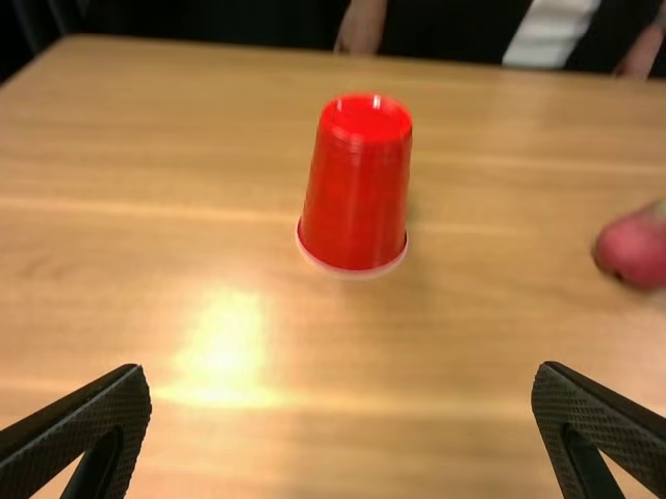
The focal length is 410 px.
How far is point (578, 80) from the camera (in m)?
0.60
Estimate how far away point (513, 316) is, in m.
0.31
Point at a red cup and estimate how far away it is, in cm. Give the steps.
Location: (352, 224)
Edges: (350, 273), (358, 94)
Size in pixels = sqrt((358 - 350)^2 + (273 - 94)^2) = 179 px
Physical size: about 13.3 cm
Depth = focal length * physical size / size in pixels = 410 * 13.3 / 179 = 30.5 cm
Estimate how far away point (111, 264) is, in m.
0.32
